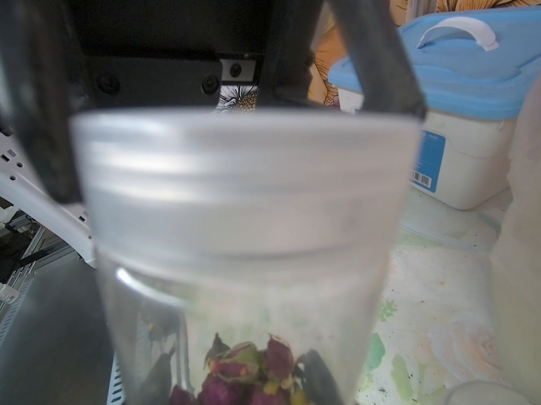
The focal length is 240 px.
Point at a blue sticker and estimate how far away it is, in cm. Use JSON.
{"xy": [429, 158], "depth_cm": 38.5}
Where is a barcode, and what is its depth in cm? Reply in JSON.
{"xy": [421, 179], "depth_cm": 41.6}
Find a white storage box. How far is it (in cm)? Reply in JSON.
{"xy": [460, 169], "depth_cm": 35.3}
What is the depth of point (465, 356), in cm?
27.5
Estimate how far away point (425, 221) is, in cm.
39.4
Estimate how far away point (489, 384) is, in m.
0.254
